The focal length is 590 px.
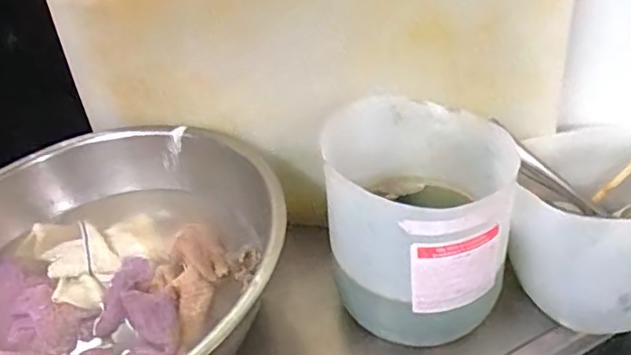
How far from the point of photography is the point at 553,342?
1.692 ft

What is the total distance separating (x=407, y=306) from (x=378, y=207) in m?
0.097

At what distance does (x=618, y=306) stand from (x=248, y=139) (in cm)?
36.3

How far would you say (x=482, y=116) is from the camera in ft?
1.695

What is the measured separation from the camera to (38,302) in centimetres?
52.2

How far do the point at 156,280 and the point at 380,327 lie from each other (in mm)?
206

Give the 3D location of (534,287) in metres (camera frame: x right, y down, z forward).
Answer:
(0.177, 0.089, 0.484)

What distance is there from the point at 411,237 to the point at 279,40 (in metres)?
0.231

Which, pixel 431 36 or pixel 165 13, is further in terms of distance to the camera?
pixel 165 13

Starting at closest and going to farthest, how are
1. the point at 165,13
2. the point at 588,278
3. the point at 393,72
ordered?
the point at 588,278 → the point at 393,72 → the point at 165,13

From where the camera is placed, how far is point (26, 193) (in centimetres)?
57.7

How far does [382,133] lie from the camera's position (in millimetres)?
542

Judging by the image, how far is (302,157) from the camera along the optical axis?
0.590 m

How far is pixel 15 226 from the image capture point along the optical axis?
23.57 inches

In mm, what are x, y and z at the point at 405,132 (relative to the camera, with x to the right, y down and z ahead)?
(83, -42, 543)

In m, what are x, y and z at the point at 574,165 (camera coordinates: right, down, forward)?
(0.235, -0.011, 0.539)

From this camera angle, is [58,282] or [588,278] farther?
[58,282]

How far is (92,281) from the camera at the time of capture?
0.540 metres

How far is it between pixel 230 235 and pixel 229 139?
4.23 inches

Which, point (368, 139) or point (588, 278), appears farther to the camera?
point (368, 139)

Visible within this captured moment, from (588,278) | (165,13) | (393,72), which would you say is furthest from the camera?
(165,13)

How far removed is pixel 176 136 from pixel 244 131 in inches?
2.93

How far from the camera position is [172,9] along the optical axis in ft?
1.885
